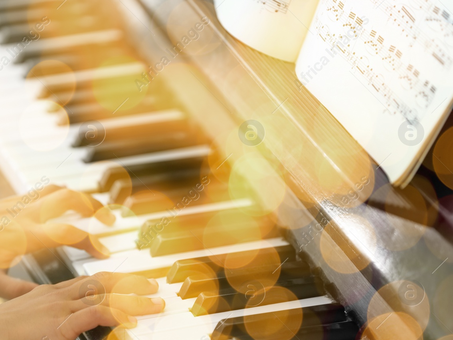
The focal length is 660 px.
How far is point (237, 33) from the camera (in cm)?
44.8
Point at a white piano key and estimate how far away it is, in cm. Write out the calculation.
Location: (167, 260)
Edges: (76, 262), (286, 241)
Span in the image = √((286 − 76)² + (262 − 241)²) = 211 px
Real span ≈ 14.5 cm
Depth = focal length × real span ÷ span in the image = 660 × 14.5 ÷ 211 = 45.4 cm
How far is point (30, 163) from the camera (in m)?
0.53
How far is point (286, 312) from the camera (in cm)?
40.1
